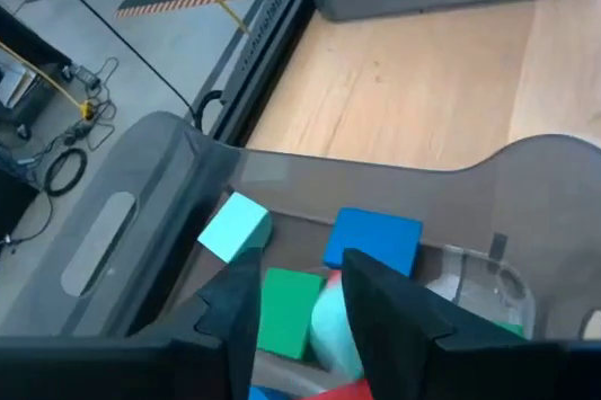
Q: Along the image's horizontal, which way should someone push the blue block at (374, 239) to move it toward the pale teal cube at (233, 227), left or right?
Options: right | left
A: left
Q: If the photo is trimmed a little at a time from the bottom, which of the pale teal cube at (233, 227) or the green block at (286, 312) gets cut off first?
Options: the pale teal cube | the green block
A: the green block
Q: If this photo were rotated 90 degrees counterclockwise, would the blue block at (374, 239) be above or below the pale teal cube at (233, 227)?
Options: above | below
A: above
